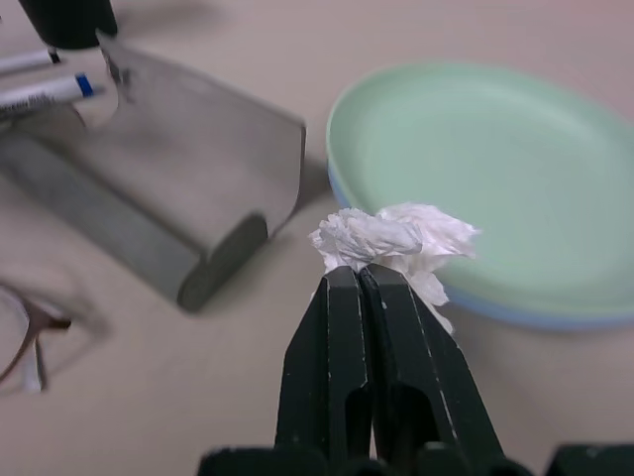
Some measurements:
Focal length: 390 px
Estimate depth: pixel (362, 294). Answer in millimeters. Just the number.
84
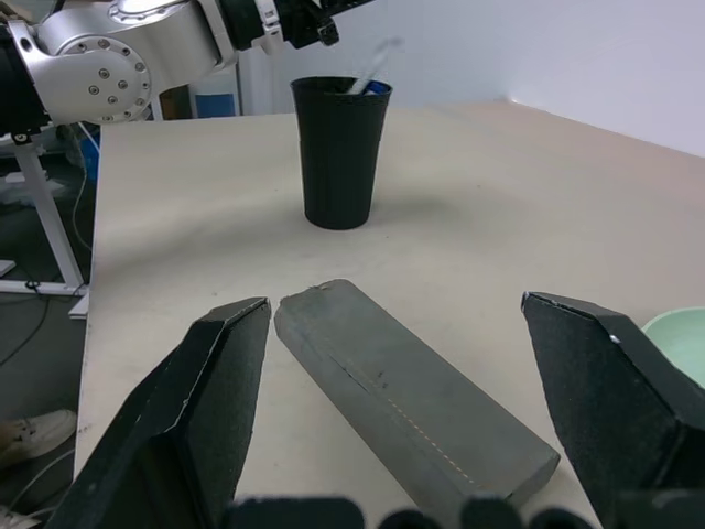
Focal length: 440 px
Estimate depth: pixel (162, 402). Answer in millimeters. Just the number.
62
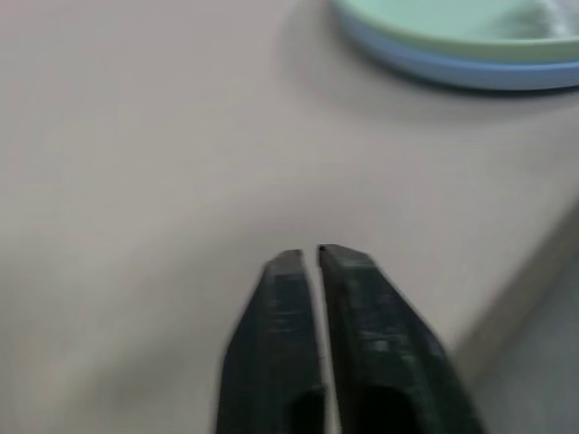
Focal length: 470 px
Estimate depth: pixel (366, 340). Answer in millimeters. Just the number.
69
